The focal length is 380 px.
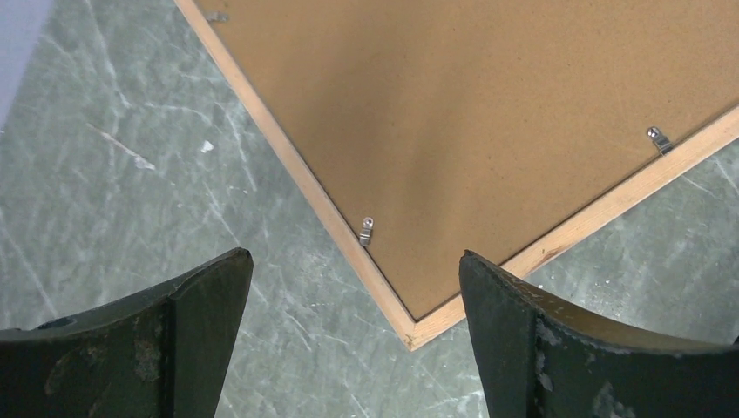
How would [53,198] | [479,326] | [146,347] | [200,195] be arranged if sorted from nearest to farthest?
1. [146,347]
2. [479,326]
3. [200,195]
4. [53,198]

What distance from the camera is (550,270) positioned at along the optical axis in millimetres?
275

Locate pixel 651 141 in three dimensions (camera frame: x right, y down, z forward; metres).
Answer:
(0.190, -0.047, 0.249)

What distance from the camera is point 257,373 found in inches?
13.22

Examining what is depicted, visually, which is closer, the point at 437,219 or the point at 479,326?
the point at 479,326

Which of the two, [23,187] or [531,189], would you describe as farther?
[23,187]

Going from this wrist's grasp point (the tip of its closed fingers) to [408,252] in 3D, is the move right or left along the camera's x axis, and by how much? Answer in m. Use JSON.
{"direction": "right", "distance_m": 0.037}

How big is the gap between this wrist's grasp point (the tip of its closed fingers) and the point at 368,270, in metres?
0.149

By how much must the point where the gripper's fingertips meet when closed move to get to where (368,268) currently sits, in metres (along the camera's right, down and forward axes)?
(0.006, 0.027, 0.146)

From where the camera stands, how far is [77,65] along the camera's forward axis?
40.9 centimetres

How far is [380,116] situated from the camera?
0.301 metres

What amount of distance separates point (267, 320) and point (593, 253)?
269mm

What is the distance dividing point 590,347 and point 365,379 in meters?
0.276

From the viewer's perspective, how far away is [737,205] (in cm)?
24.6

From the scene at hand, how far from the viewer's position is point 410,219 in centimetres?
29.2

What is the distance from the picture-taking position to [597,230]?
268 mm

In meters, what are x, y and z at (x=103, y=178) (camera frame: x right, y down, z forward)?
(-0.280, -0.034, 0.393)

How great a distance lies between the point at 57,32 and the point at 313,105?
0.339m

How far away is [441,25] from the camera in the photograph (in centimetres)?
29.2

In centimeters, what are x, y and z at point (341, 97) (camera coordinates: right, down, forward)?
(-2.3, -9.5, 31.1)

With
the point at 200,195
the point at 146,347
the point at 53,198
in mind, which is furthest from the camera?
the point at 53,198

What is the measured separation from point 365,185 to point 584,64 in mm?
180

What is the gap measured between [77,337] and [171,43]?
1.299 feet

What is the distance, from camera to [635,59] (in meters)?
0.254

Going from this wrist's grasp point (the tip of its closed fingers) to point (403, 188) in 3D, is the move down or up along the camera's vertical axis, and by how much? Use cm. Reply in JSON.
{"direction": "up", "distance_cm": 3.5}

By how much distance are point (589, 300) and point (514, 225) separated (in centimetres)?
7.5

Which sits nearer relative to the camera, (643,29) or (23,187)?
(643,29)
